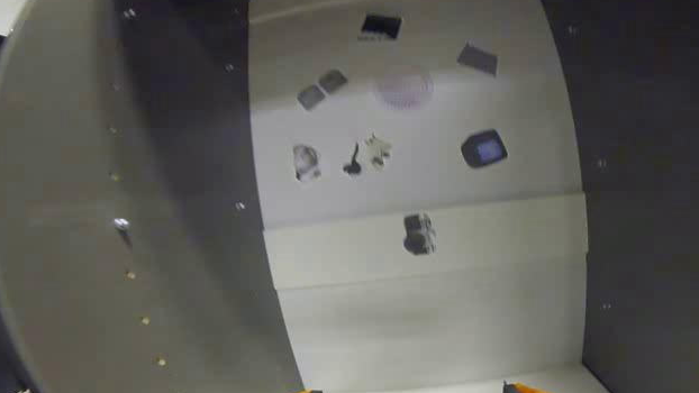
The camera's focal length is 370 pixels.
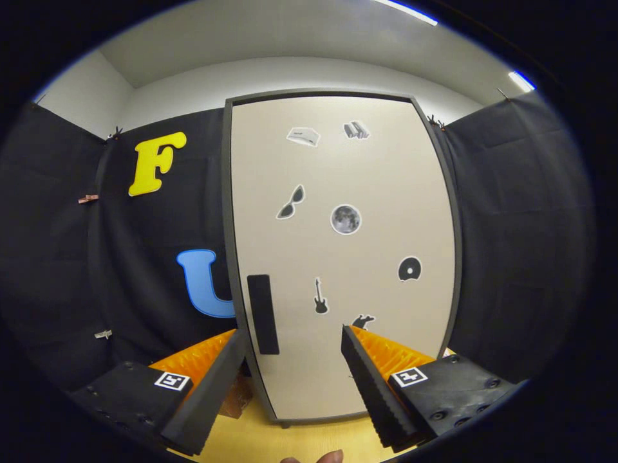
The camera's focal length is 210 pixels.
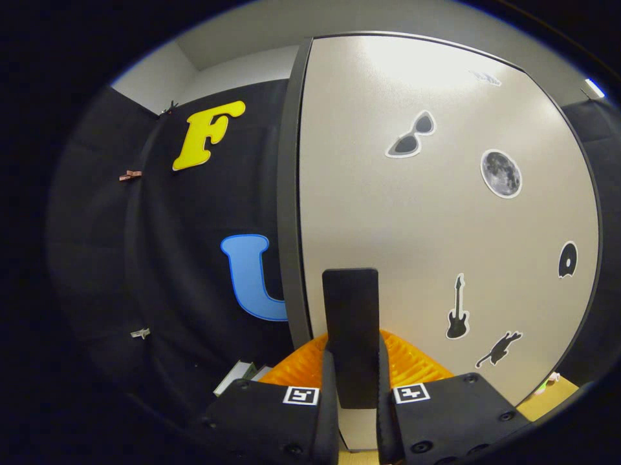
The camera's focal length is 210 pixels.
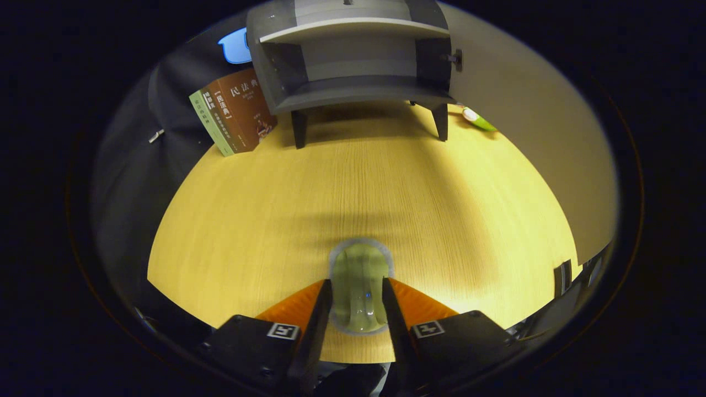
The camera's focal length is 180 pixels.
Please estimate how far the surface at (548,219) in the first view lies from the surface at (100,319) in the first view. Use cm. 38.6 cm.
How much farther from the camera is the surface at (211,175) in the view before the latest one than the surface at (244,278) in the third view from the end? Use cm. 39.0 cm.
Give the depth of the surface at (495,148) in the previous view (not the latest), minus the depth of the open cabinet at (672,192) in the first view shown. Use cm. -7.1 cm.
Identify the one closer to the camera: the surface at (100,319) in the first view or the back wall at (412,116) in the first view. The surface at (100,319) in the first view.
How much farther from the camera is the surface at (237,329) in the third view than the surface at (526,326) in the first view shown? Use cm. 29.9 cm.
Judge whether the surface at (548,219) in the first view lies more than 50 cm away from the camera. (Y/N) N.
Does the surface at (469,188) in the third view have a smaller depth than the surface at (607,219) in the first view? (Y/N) Y.
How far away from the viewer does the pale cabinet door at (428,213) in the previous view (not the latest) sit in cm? 12.8 cm.
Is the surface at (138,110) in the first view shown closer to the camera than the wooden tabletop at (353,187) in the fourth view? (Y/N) Y.
